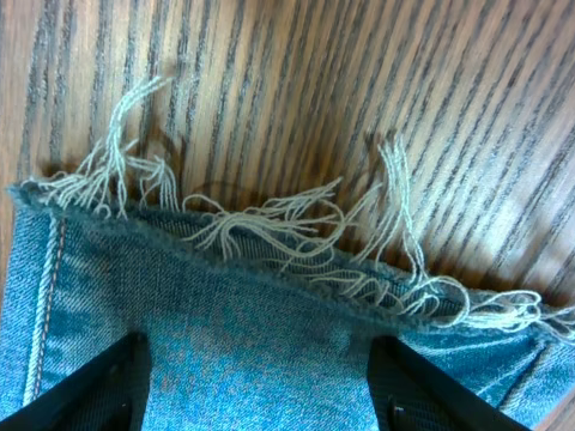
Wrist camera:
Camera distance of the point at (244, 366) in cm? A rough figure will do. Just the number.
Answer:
10
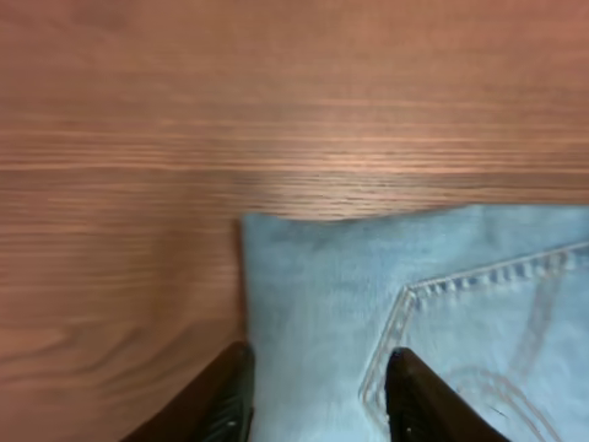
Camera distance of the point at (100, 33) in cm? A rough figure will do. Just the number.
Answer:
24
